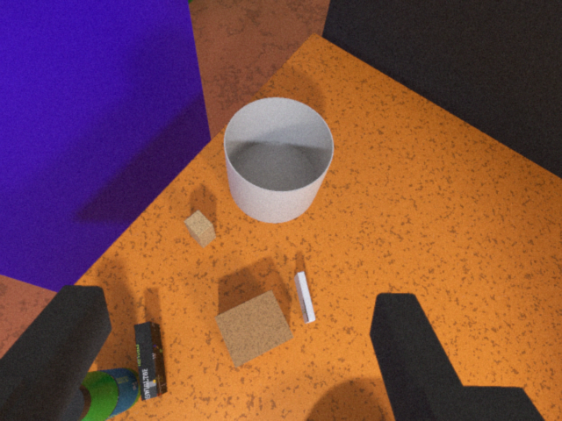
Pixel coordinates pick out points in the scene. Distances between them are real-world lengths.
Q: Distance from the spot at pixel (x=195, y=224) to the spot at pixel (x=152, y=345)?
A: 134 millimeters
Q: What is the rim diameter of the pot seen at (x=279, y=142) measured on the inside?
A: 122 millimeters
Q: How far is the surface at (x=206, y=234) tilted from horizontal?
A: 89°
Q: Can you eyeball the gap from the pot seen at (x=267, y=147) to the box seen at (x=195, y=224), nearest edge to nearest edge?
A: 49 millimeters
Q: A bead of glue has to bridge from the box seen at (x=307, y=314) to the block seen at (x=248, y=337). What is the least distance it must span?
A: 25 millimeters
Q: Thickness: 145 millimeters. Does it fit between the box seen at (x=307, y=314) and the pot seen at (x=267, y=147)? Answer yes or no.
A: no
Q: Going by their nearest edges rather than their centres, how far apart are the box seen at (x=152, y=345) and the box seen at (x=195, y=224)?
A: 102 millimeters
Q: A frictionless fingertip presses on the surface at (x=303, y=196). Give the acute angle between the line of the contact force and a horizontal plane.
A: 1°
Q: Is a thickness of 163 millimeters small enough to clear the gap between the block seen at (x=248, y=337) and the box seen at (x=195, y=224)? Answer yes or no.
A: no
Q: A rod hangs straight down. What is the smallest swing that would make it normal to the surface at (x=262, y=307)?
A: 0°
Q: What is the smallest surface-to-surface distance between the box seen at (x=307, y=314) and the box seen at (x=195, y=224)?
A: 112 millimeters
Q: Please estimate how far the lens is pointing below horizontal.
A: 68°
